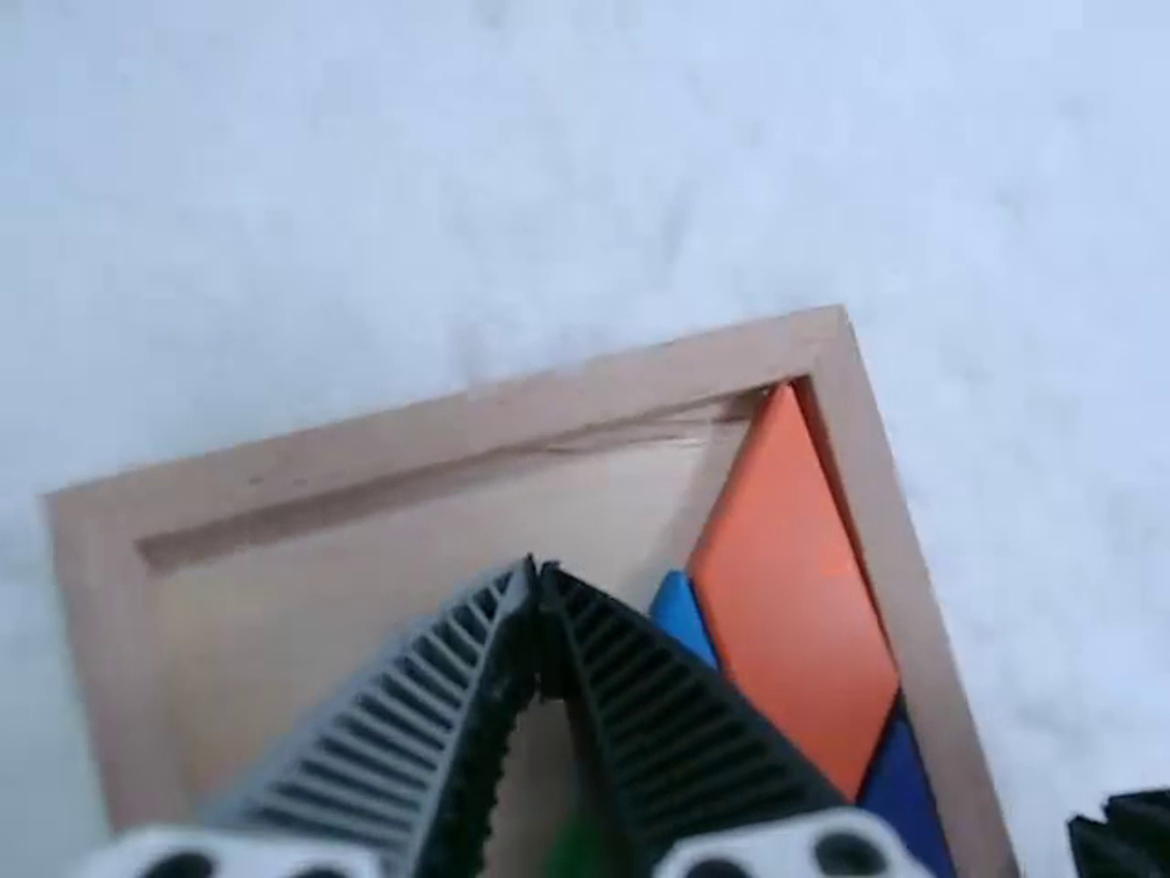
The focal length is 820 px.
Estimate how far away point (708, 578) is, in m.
0.122
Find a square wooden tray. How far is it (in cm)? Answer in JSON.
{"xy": [457, 430], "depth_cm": 12.5}
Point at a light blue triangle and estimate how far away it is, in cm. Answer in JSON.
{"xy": [680, 615], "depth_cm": 12.1}
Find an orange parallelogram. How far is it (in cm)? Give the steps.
Position in the image: (796, 586)
Opposite edges: (735, 462), (857, 793)
Apparent size = √((857 - 735)² + (793 - 462)²) = 353 px
Actual size ≈ 5.1 cm
Depth = focal length · actual size / apparent size = 820 · 5.1 / 353 = 11.8 cm
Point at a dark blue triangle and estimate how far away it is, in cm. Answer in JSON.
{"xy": [911, 792], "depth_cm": 12.0}
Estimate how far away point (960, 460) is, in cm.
14.2
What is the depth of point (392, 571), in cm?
12.6
